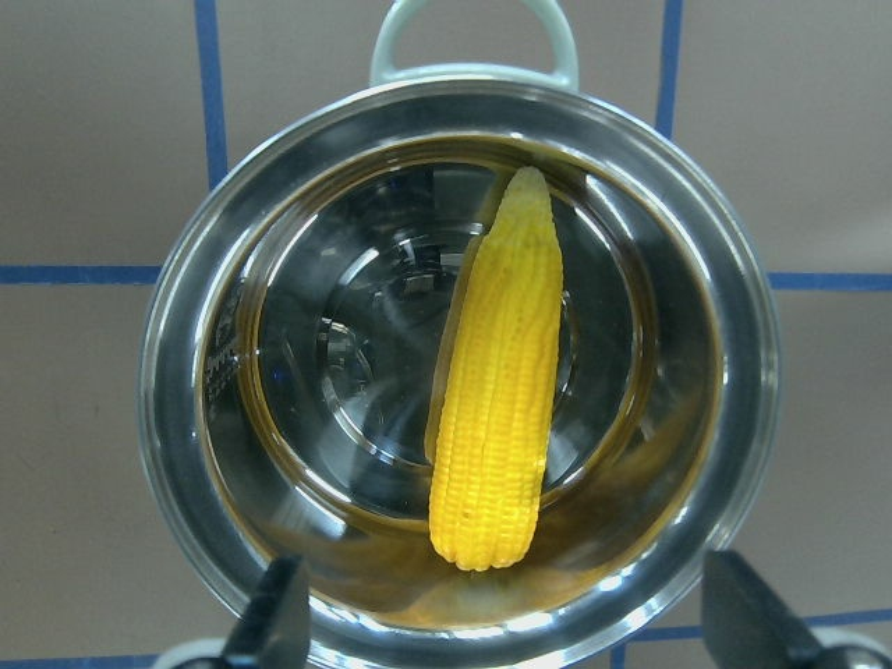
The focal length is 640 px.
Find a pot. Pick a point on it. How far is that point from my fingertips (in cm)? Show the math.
Where the fingertips would meet: at (499, 568), depth ~ 16.0 cm
Pot: at (308, 279), depth ~ 30.7 cm
Forward = object depth - fingertip depth = 30.7 - 16.0 = 14.7 cm
Right of the fingertips ~ -8.0 cm
Down from the fingertips ~ -8.4 cm
Distance = sqrt(forward**2 + right**2 + down**2) = sqrt(14.7**2 + (-8.0)**2 + (-8.4)**2) = 18.7 cm
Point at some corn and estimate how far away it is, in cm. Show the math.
Pixel: (494, 425)
Edge pixels: (474, 569), (517, 171)
Size in pixels = sqrt((517 - 474)**2 + (569 - 171)**2) = 400 px
Physical size ~ 17.8 cm
Depth = focal length * physical size / size in pixels = 640 * 17.8 / 400 = 28.5 cm
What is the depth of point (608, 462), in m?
0.33
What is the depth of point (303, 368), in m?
0.32
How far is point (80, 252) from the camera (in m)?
0.34
